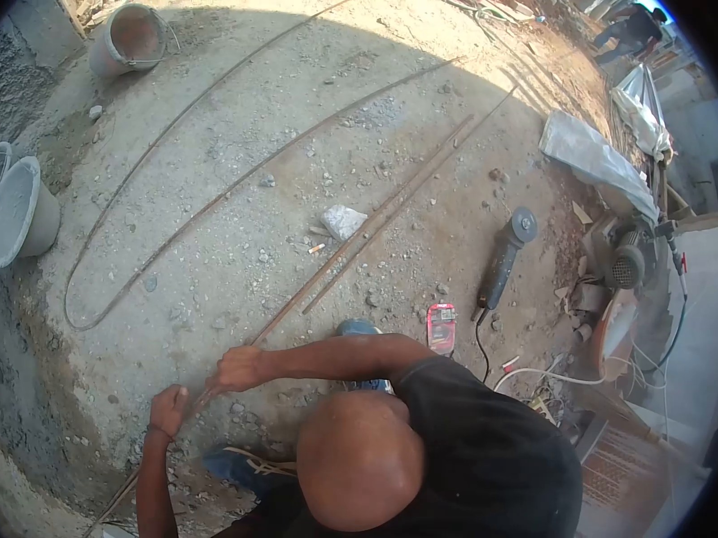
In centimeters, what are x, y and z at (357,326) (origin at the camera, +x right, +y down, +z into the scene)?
(-0.3, 10.8, 51.3)

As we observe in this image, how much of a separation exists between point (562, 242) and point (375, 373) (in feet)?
2.697

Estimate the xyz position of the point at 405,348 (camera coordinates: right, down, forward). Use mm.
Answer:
(60, 101, 338)

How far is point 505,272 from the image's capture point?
63.4 centimetres

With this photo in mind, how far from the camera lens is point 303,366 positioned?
1.293 ft

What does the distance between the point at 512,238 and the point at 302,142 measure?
0.576 m

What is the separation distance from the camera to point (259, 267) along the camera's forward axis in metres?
0.544

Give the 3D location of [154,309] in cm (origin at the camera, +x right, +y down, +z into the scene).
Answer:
(-41.9, 8.1, 44.9)

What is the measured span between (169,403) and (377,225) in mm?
577

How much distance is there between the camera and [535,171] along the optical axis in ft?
2.566

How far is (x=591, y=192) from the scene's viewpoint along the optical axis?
826 mm

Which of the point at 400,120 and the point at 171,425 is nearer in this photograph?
the point at 171,425

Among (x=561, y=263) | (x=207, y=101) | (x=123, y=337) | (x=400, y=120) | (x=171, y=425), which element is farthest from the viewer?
(x=561, y=263)

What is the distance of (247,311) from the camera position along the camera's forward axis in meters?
0.525

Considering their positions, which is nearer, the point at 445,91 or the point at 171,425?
the point at 171,425

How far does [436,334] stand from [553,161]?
82.1cm

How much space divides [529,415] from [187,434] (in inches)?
27.14

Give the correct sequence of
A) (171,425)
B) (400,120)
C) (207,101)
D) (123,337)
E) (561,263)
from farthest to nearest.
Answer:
(561,263)
(400,120)
(207,101)
(123,337)
(171,425)

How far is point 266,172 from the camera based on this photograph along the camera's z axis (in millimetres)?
563

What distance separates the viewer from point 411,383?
0.925 feet

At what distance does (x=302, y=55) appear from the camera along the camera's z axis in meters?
0.593

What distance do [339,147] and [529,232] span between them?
541 millimetres

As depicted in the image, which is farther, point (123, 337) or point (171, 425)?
point (123, 337)
